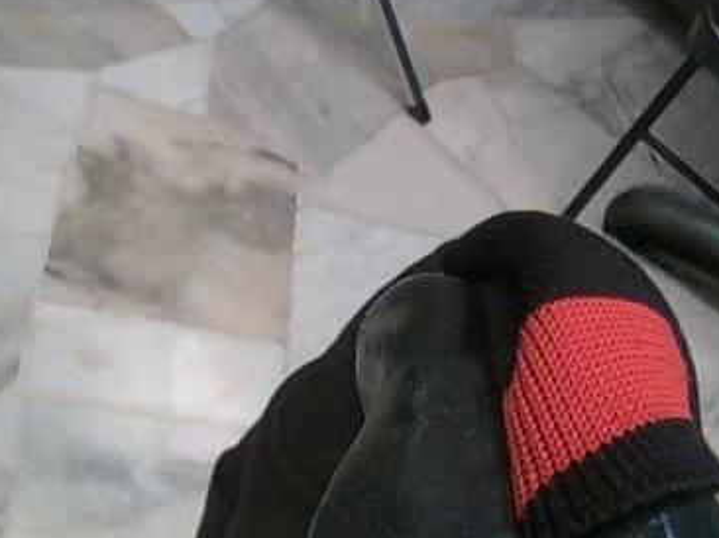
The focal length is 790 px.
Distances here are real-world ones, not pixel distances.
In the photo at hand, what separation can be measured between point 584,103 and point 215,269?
2.107 ft

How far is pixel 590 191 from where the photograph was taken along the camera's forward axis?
1056 mm

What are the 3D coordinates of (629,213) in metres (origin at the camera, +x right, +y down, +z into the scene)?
(0.058, -0.012, 0.163)

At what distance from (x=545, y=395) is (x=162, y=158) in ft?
3.601

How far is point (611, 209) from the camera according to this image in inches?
6.65

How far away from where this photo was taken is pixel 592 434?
6.0 cm

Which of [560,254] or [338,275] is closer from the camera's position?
[560,254]

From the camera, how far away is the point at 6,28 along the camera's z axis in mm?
1227

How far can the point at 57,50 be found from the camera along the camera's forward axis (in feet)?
3.974

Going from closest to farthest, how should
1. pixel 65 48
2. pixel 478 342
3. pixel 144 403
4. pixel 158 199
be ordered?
1. pixel 478 342
2. pixel 144 403
3. pixel 158 199
4. pixel 65 48

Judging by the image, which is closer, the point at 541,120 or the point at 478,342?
the point at 478,342

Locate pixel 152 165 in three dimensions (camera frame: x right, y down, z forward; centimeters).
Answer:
(-27.7, -13.8, 110.3)

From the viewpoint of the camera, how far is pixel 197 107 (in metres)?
1.171

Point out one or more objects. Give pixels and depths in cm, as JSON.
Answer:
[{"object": "red-striped collar", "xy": [594, 377], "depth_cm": 6.5}]

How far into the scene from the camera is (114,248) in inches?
40.30

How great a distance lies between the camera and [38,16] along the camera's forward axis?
124.7cm

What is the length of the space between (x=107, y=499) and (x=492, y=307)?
0.854m

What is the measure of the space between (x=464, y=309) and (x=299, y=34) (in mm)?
1251
